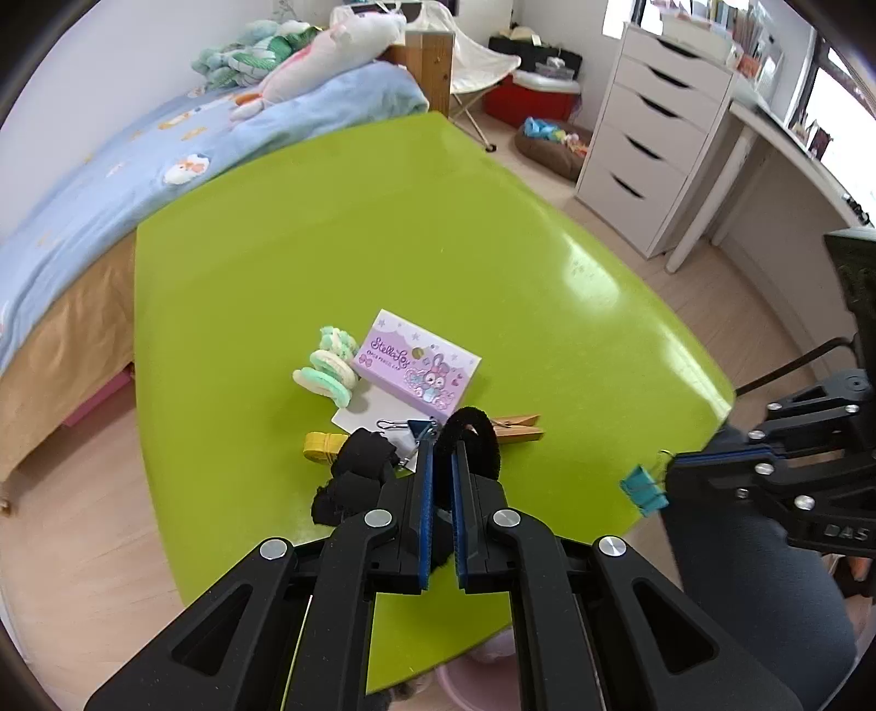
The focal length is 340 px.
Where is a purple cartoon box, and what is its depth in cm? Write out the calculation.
Pixel: (409, 361)
Endpoints: (363, 341), (464, 391)
Size in the image = sqrt((464 - 363)^2 + (391 - 341)^2) = 113 px
Physical size ≈ 6.3 cm
Distance = focal length * physical size / size in the image = 340 * 6.3 / 113 = 19.0 cm
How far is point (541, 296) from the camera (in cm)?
25.2
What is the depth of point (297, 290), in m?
0.242
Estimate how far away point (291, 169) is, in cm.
33.9
